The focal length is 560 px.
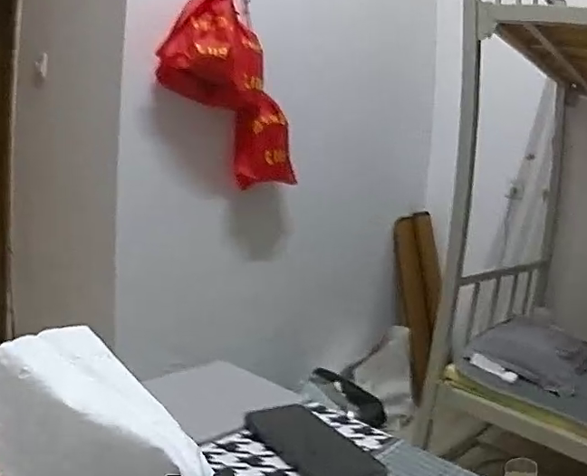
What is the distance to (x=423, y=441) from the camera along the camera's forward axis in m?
1.565

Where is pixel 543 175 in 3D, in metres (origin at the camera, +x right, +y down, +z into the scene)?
(1.076, -0.307, 2.235)

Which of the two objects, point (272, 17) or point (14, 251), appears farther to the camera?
point (14, 251)

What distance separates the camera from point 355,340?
235.1cm

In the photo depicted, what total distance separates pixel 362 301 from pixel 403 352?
0.283 meters

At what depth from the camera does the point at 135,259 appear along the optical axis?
1489 millimetres

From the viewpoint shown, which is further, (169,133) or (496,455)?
(496,455)

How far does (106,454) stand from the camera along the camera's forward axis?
0.368 feet

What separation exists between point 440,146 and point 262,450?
2.254 m

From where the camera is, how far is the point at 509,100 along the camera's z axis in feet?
7.572

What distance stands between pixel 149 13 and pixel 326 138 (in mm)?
819

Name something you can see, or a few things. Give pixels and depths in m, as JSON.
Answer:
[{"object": "white cloth", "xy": [84, 441], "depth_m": 0.114}]

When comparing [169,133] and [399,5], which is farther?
[399,5]

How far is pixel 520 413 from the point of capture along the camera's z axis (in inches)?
54.68

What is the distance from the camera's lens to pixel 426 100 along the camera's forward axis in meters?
2.498

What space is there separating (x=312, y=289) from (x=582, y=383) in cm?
102.6

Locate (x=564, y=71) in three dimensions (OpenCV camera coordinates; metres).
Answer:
(1.014, -0.649, 1.841)

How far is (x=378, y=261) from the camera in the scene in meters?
2.381
